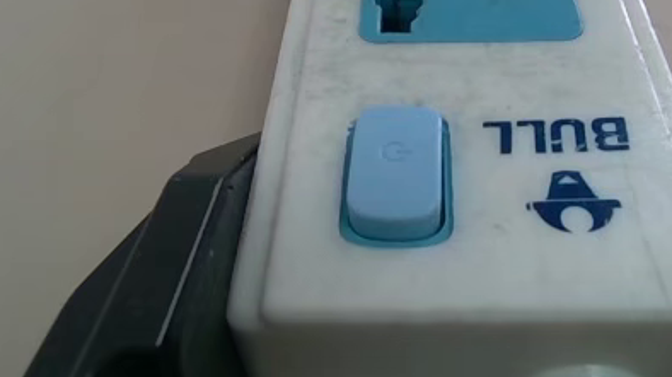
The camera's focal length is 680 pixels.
Query: Should a rope on the power strip be pulled rightwards to centre it in the frame?
Result: No
Query: If held right in front of the wrist camera, which would block less of the view, the power strip or the switch?
Result: The switch
Query: In a smallest-to-largest lineup, would putting the power strip before the switch be a mistake?
Result: Yes
